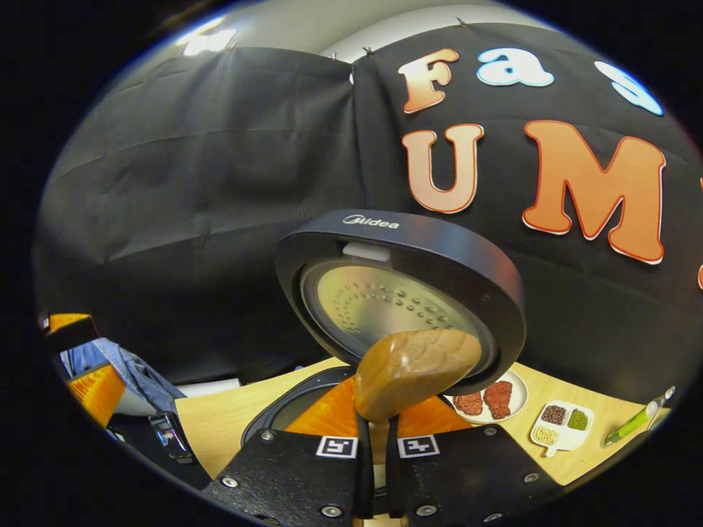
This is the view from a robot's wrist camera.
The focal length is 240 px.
### Range to the spot at (x=203, y=139)?
About 600 mm

### How far into the scene is the spot at (x=483, y=182), counting from the camera?
About 503 mm

### What distance separates the spot at (x=573, y=288) from the camera?
About 355 mm

### What's the distance from my viewpoint to the spot at (x=529, y=216)?
About 420 mm

### I want the depth gap: how far behind the spot at (x=471, y=168) is the spot at (x=215, y=165)?
About 157 mm

